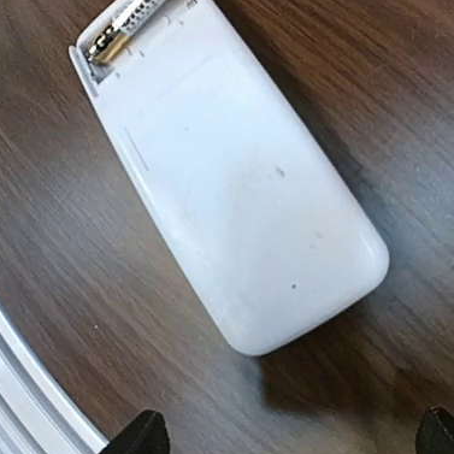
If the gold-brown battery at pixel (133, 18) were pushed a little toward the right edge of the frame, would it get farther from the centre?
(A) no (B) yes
A
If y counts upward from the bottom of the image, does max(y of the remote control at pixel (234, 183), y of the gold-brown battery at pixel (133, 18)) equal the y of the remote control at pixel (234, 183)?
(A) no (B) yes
A
